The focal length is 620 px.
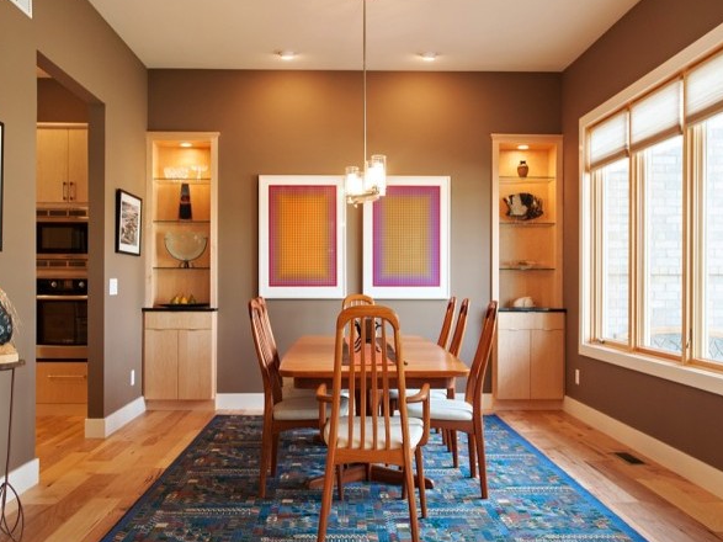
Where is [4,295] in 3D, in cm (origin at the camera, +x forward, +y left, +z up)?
(279, 160, -11)

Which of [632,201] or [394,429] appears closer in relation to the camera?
[394,429]

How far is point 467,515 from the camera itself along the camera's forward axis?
2993 mm

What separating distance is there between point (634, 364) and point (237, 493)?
8.89ft

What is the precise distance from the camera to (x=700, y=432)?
11.4ft

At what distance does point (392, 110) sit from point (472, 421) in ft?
11.1

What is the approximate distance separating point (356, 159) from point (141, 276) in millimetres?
2185

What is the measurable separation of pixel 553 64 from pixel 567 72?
6.6 inches

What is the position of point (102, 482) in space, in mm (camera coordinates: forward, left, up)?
(3542, 1473, -1204)

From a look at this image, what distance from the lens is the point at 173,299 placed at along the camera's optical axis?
5.75m

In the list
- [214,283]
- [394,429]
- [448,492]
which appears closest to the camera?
[394,429]

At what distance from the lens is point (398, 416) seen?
3.10 m

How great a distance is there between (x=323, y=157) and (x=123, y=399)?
269 cm

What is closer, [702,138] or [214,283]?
[702,138]

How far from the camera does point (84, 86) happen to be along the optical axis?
4.22 m

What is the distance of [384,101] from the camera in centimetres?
571

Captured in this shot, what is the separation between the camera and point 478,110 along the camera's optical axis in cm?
571

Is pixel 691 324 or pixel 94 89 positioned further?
pixel 94 89

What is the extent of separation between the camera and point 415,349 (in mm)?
3758

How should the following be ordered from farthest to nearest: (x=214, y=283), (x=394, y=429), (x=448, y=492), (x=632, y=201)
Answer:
(x=214, y=283) → (x=632, y=201) → (x=448, y=492) → (x=394, y=429)

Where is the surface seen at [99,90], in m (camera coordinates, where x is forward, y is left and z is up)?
(4.47, 1.89, 1.30)

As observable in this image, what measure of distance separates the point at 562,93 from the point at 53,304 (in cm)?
485

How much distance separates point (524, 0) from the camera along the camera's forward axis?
424 centimetres
